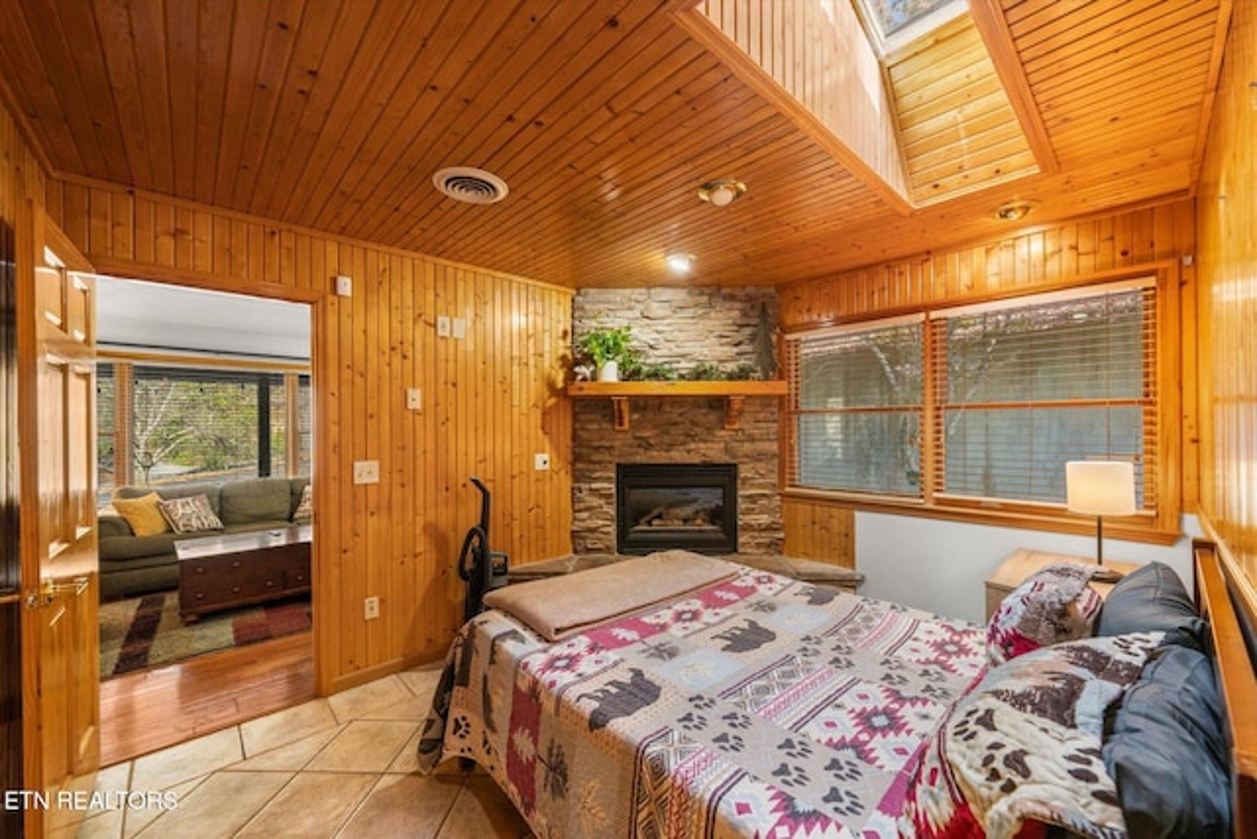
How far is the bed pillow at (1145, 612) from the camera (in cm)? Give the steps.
Edges: (1095, 628), (1205, 628)
Actual size ≈ 30.6 cm
Apparent size = 1205 - 1095 = 110 px
Focal length ≈ 510 px
Depth = focal length · actual size / apparent size = 510 · 30.6 / 110 = 141.9 cm
